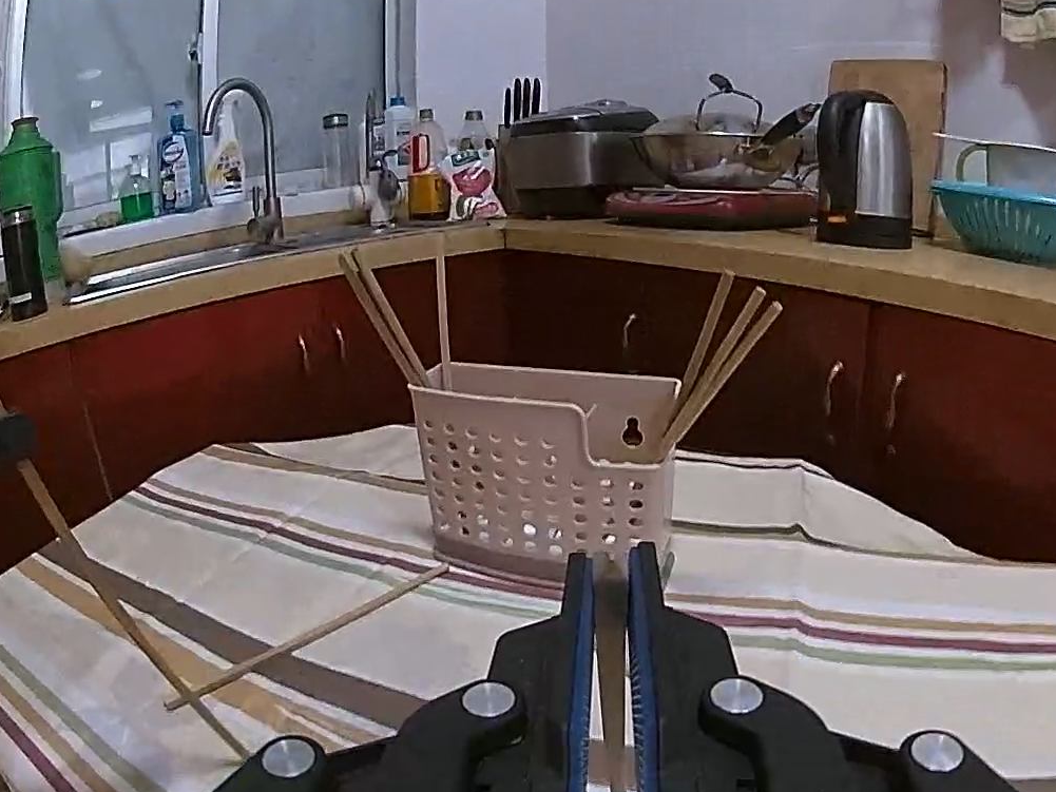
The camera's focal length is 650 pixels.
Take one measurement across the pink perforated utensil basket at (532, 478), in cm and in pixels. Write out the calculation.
Physical size ≈ 15.2 cm
Edge pixels: (531, 576), (546, 370)
Size in the image = √((546 - 531)² + (576 - 370)²) = 207 px
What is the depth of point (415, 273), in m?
1.06
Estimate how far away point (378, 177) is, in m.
1.39
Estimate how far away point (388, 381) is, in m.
1.07
